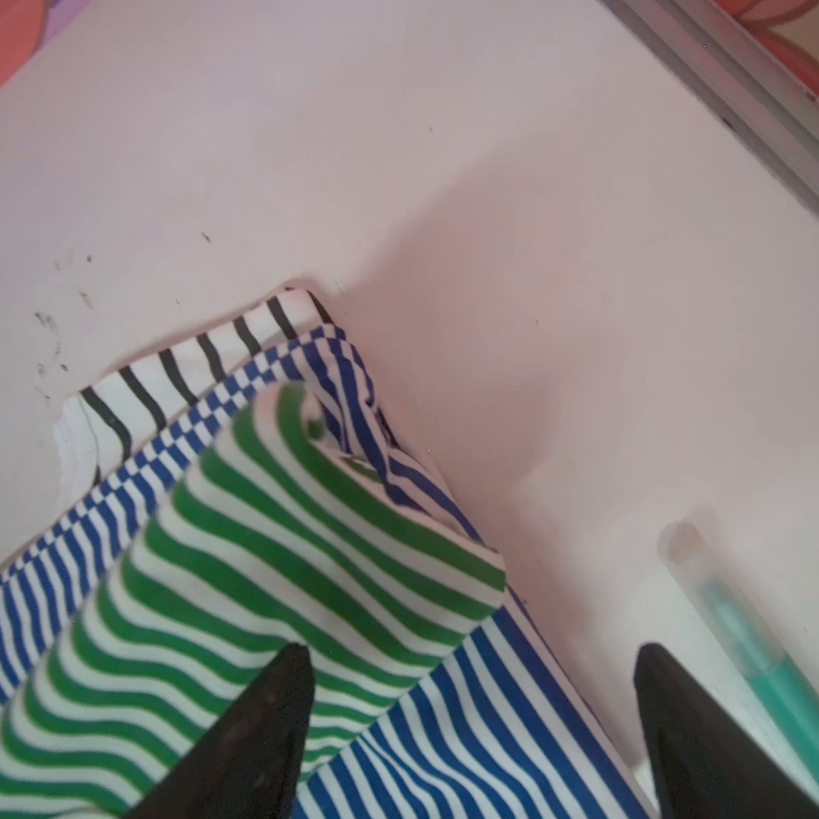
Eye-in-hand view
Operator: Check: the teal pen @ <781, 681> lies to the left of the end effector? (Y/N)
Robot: N
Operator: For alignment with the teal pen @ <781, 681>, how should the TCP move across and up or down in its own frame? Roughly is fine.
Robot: 9 cm right, 4 cm down
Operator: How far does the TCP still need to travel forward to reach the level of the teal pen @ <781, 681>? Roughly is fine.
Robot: 3 cm
